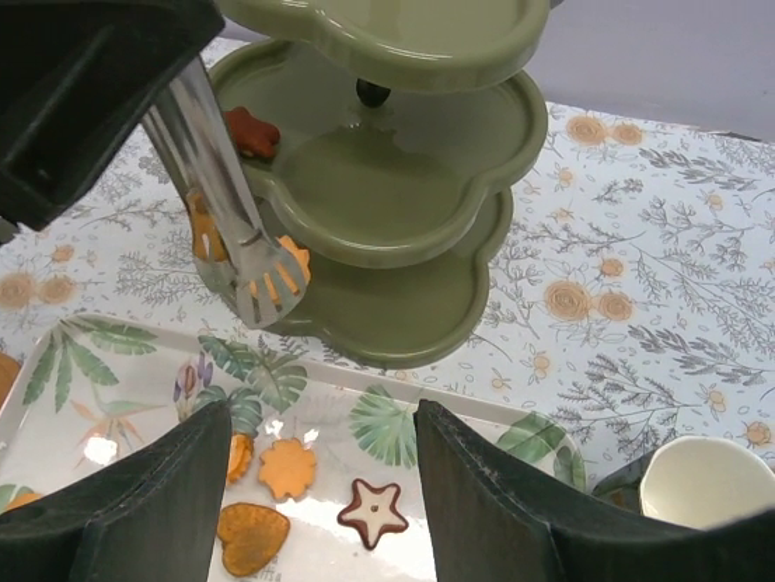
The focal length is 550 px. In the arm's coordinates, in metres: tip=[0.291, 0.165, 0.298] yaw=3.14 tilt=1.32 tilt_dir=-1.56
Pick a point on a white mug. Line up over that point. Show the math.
White mug: at (705, 483)
Going straight down, the gripper lands at: (343, 535)
Offset right in the picture ≈ 0.212 m
Offset up in the picture ≈ 0.017 m
Picture right, in the arm's axes = (cos(yaw), sin(yaw)) = (cos(3.14), sin(3.14)) = (-1.000, 0.002)
Picture up, in the arm's axes = (-sin(yaw), cos(yaw)) = (-0.002, -1.000)
Move = offset right × picture right + offset up × picture up = 0.212 × (-1.000, 0.002) + 0.017 × (-0.002, -1.000) = (-0.212, -0.017) m
Goal = tip + move = (0.291, 0.165) + (-0.212, -0.017) = (0.079, 0.148) m
Distance to move = √((-0.212)² + (-0.017)²) = 0.213 m
Lined up already (within 0.02 m)? 0.213 ≥ 0.02, so no
